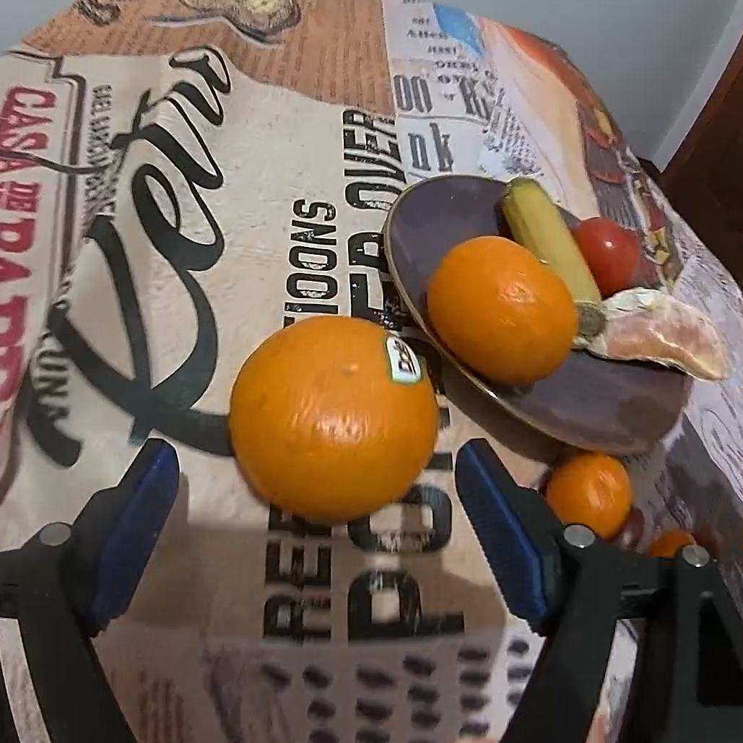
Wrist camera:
(1) In image coordinates, is the large orange at (331, 405) located right or left of the red tomato at (612, 252)?
Solution: left
(2) From the red tomato at (612, 252), in which camera directions and by how much does the dark plate at (600, 405) lie? Left/right, up/down, forward/back please. Use mm. A rough figure will do.
Solution: 34 left; 80 down; 32 back
(3) The large orange at (331, 405) stays where it is. Does the peeled pomelo segment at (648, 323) need to be moved left or right to reach it?
Solution: left
(4) Is the large orange at (331, 405) small enough across to fit between gripper fingers set to 40 mm? Return a boolean.
Solution: False
(5) To reach the red tomato at (612, 252), which is stationary, would the large orange at (331, 405) move closer to the camera or farther from the camera?
Solution: farther
(6) Regarding the picture, is the large orange at (331, 405) down or up from the red tomato at (612, 252)?
Solution: down
